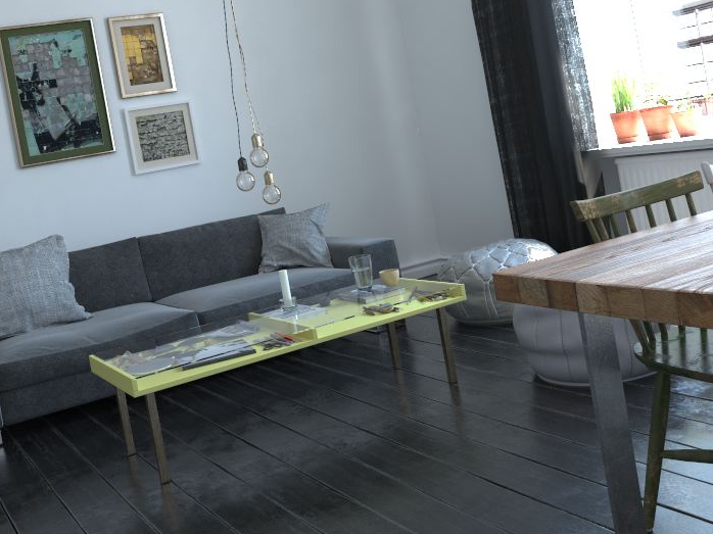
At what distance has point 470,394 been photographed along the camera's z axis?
3610 mm

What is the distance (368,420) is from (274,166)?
2.69 meters

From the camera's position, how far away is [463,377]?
152 inches

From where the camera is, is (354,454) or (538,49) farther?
(538,49)

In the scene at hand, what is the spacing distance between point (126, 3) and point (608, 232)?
10.2 feet

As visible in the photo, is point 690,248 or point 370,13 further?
point 370,13

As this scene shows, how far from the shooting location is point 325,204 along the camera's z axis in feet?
17.3

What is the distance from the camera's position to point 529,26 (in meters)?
4.99

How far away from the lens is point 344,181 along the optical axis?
610 cm

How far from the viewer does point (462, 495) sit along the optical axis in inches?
107

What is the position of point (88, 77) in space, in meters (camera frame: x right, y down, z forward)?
(-1.59, -1.12, 5.20)

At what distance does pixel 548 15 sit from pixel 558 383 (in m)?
2.25

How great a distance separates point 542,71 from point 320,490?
9.66ft

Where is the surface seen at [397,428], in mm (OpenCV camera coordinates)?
(148, 579, 3365)

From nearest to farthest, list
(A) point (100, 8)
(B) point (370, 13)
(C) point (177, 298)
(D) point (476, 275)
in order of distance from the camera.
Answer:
(D) point (476, 275)
(C) point (177, 298)
(A) point (100, 8)
(B) point (370, 13)

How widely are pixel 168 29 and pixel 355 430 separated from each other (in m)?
3.11

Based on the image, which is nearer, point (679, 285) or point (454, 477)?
point (679, 285)

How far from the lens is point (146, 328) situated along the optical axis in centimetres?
427

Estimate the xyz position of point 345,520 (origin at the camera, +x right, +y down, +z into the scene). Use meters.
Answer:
(-0.03, 0.71, 2.66)

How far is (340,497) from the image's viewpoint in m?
2.83

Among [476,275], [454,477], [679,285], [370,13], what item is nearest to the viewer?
[679,285]

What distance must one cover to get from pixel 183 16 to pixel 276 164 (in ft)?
3.68

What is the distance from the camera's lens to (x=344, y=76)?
6.06 m
